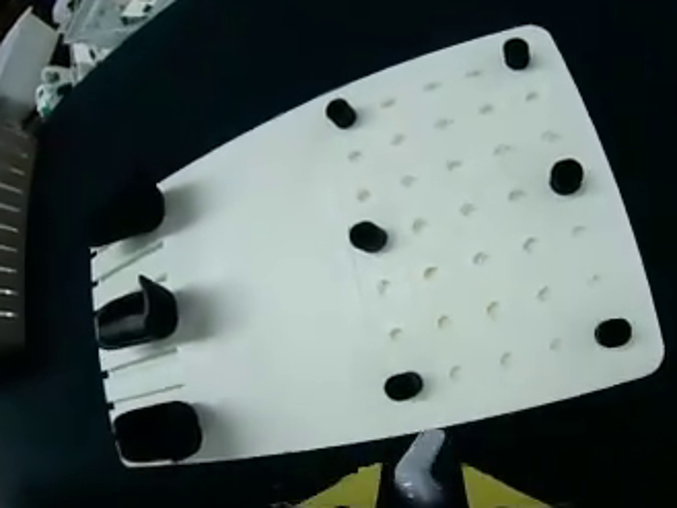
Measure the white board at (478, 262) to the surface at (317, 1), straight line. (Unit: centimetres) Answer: roughly 18.5 cm
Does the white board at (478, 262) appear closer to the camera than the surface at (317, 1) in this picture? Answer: Yep
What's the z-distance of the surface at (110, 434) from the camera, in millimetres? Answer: Estimated at 249 mm.
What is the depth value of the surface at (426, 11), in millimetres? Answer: About 196 mm from the camera.
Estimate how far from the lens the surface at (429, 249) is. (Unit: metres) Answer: The depth is 0.166 m.
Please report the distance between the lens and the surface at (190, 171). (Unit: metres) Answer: Roughly 0.232 m from the viewpoint.
